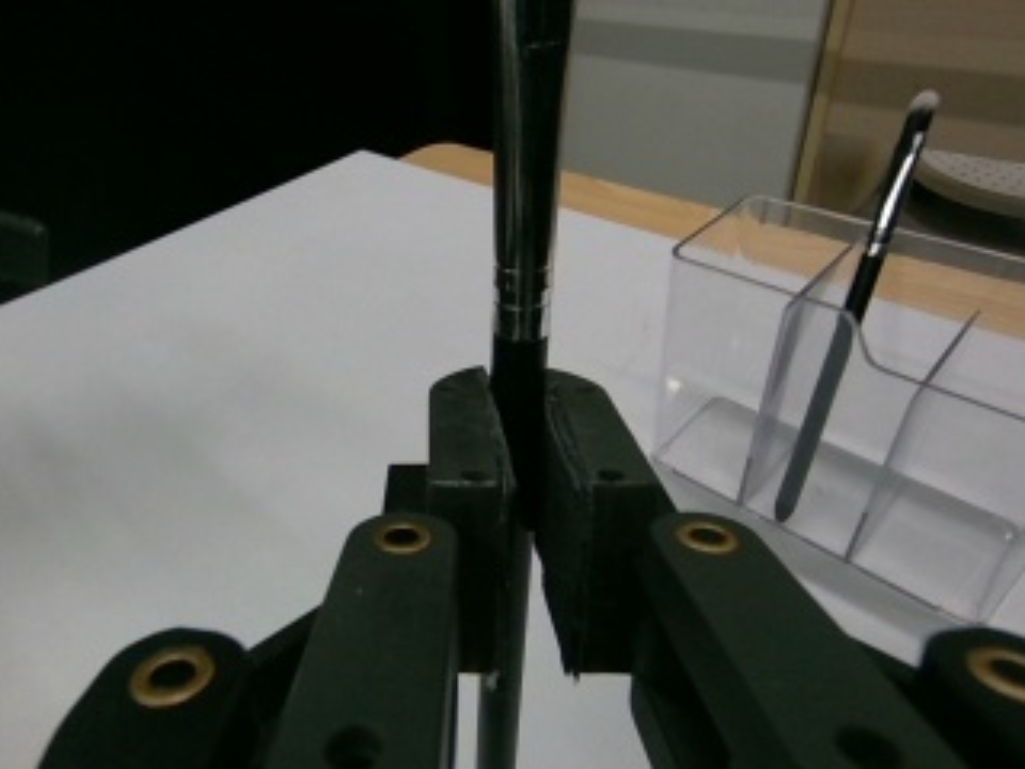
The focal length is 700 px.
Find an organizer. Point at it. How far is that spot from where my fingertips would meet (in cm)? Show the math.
Where the fingertips would meet: at (505, 424), depth ≈ 11.2 cm
Organizer: at (981, 408), depth ≈ 19.1 cm
Ahead = object depth - fingertip depth = 19.1 - 11.2 = 7.9 cm
Right of the fingertips ≈ 13.8 cm
Down from the fingertips ≈ 0.0 cm
Distance = √(ahead² + right² + down²) = √(7.9² + 13.8² + 0.0²) = 15.9 cm
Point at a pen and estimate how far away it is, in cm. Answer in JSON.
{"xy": [924, 104], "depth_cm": 22.2}
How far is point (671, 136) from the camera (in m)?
1.494
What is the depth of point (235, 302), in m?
0.445
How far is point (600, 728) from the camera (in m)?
0.215
